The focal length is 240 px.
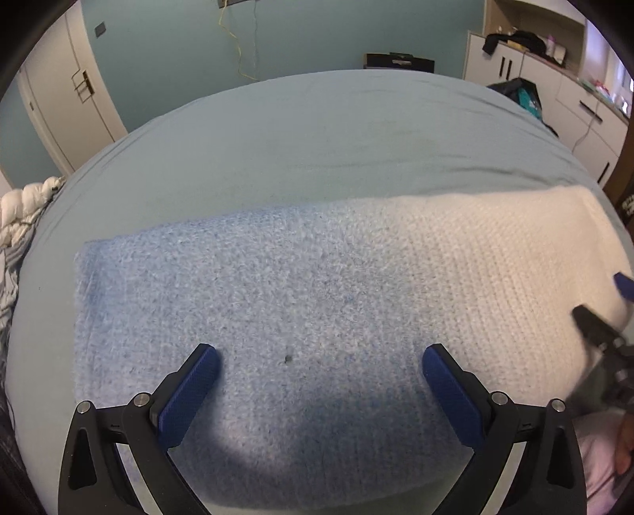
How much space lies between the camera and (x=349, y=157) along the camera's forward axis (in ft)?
0.831

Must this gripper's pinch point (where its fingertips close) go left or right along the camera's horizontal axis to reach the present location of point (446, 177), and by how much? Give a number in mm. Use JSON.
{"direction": "right", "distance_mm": 136}

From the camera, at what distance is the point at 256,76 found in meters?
1.038

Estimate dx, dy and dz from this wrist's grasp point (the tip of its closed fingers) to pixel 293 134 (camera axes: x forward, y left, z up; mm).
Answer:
(156, 38, 222)

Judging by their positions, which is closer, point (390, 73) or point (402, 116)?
point (402, 116)

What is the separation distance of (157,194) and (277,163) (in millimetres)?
168

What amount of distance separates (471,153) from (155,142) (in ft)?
1.880

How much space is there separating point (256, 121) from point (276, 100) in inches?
4.82

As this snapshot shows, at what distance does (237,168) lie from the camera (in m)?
0.256

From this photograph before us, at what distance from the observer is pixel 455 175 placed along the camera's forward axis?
0.758 ft

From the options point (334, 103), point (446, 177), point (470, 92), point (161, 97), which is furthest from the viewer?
point (161, 97)

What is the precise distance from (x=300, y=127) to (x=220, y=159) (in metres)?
0.117

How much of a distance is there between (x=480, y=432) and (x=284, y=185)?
0.247 meters

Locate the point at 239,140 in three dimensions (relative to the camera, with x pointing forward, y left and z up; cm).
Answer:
(28.9, 11.4, 18.5)

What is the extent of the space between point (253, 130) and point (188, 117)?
263mm

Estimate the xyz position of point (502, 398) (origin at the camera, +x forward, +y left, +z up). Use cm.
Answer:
(6.3, -6.7, -4.6)

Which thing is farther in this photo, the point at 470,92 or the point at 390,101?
the point at 470,92

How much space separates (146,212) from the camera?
0.810ft

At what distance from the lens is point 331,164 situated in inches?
9.79

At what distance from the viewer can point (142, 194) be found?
0.893 feet

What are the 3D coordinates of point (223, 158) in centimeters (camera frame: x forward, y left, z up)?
(26.9, 12.5, 14.7)

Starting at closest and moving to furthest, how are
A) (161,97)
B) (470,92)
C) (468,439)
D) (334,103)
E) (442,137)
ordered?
(468,439)
(442,137)
(334,103)
(470,92)
(161,97)

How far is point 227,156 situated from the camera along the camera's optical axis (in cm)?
27.1

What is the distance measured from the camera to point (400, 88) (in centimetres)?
39.9

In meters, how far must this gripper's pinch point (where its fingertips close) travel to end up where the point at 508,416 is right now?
0.101

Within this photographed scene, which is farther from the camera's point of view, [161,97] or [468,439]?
[161,97]

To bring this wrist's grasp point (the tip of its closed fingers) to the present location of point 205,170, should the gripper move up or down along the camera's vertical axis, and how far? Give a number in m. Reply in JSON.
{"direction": "up", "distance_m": 0.164}
